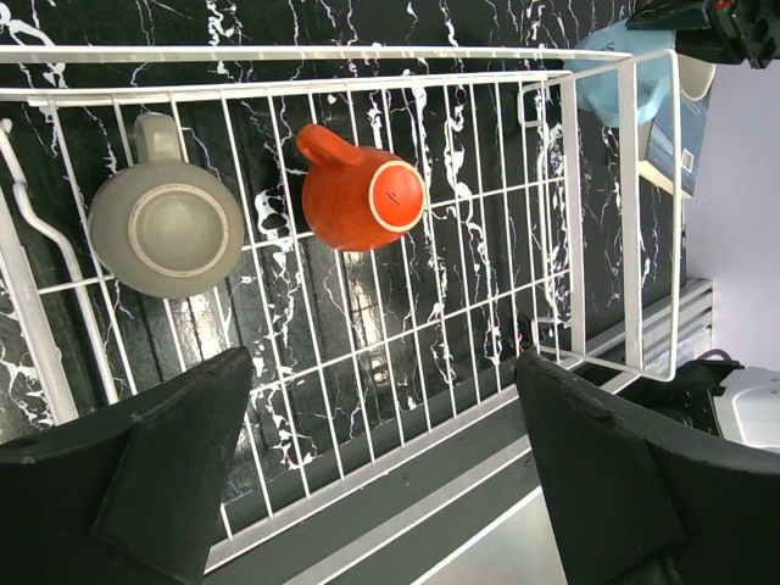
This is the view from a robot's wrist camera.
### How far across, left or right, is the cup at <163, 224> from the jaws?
left: 3.6 in

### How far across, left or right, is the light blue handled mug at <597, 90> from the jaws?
right: 7.2 in

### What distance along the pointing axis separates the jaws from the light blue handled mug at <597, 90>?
13.1 in

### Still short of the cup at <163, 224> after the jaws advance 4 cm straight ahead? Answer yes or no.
yes

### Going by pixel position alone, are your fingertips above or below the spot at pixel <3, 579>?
above

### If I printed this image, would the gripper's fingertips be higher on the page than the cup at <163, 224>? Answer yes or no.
no

